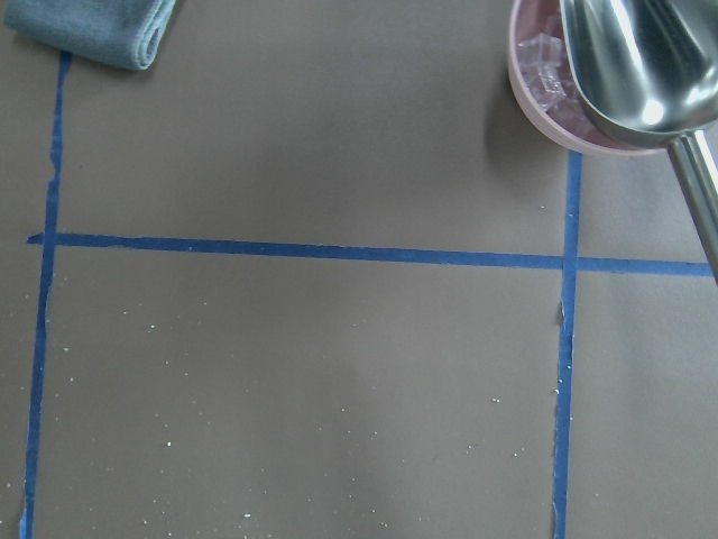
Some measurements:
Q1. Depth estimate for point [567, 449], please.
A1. Around 15.0 inches.

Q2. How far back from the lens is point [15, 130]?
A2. Looks like 16.1 inches.

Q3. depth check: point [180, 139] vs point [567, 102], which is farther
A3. Point [180, 139], by depth.

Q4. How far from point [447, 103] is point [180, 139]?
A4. It's about 8.2 inches.

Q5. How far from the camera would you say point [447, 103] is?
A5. Depth: 15.5 inches.

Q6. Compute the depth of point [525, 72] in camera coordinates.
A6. Roughly 13.7 inches.

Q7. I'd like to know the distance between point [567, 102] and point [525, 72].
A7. Roughly 1.4 inches.

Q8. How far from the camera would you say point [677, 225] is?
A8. About 15.1 inches.

